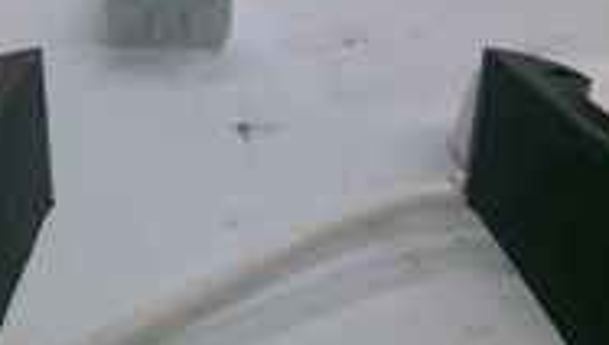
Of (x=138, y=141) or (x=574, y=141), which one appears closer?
(x=574, y=141)

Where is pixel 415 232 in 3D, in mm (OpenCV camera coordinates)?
(30, 16, 207)

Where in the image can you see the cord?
(193, 294)

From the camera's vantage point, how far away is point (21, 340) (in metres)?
0.158

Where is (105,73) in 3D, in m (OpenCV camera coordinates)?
(-0.072, -0.036, 0.247)

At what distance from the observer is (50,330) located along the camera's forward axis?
0.530 ft

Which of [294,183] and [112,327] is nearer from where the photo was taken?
[112,327]

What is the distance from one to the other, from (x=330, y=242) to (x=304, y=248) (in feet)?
0.056

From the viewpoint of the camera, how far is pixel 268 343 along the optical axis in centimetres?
17.0

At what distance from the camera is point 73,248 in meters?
0.182

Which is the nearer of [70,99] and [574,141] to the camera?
[574,141]

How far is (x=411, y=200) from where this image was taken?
19.4 centimetres

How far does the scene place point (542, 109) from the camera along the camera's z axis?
0.323 feet

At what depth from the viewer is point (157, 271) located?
0.594 ft

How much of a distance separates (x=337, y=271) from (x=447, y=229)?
0.038 meters

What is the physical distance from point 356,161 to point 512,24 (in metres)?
0.133

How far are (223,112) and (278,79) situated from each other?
3.0cm

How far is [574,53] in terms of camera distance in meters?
0.305
